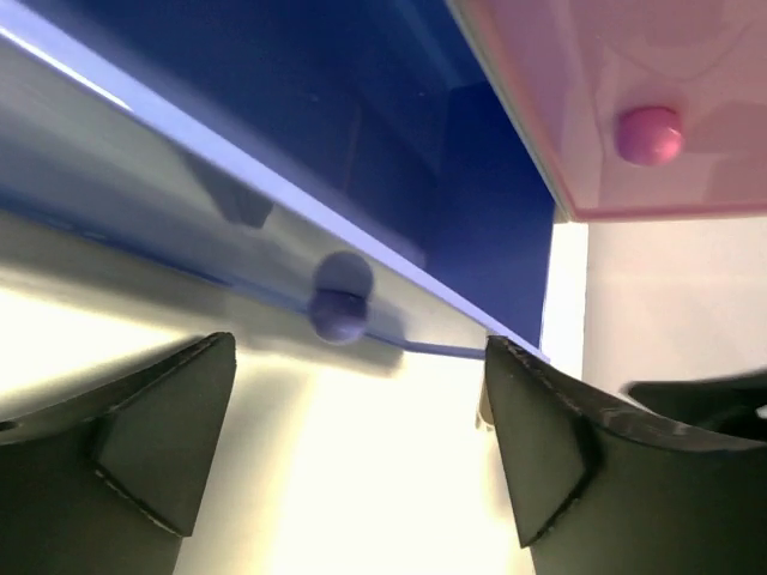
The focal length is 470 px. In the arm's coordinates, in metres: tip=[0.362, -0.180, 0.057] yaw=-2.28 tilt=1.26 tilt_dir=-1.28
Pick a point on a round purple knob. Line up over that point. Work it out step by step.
Round purple knob: at (339, 314)
Spot straight below the gripper: (258, 340)
Offset right in the image ≈ -0.009 m (as if seen from straight overhead; perspective puts the point's pixel right of the landing spot)
Offset up in the image ≈ 0.009 m
Image right, in the arm's axes = (cos(yaw), sin(yaw)) = (cos(-2.28), sin(-2.28)) = (-0.651, -0.759)
Image up, in the arm's axes = (-sin(yaw), cos(yaw)) = (0.759, -0.651)
Move = offset right × image right + offset up × image up = -0.009 × (-0.651, -0.759) + 0.009 × (0.759, -0.651) = (0.013, 0.001) m
Target = tip + move = (0.362, -0.180) + (0.013, 0.001) = (0.375, -0.179) m
Length of the move = √(0.013² + 0.001²) = 0.013 m
Lined up already (within 0.02 m)? 0.013 < 0.02, so yes
